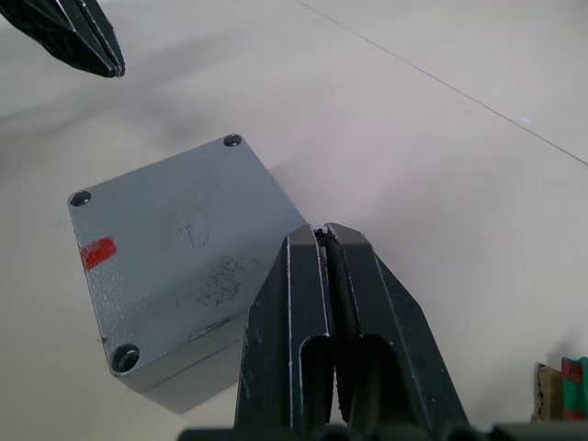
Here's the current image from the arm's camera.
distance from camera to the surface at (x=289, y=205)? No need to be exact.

Approximately 12 centimeters

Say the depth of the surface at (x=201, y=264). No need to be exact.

Approximately 11 centimeters

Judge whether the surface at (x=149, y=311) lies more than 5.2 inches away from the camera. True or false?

False

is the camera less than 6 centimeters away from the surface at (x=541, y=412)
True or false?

False

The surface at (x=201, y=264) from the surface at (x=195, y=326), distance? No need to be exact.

Approximately 2 centimeters

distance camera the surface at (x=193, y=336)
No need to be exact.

Approximately 10 centimeters

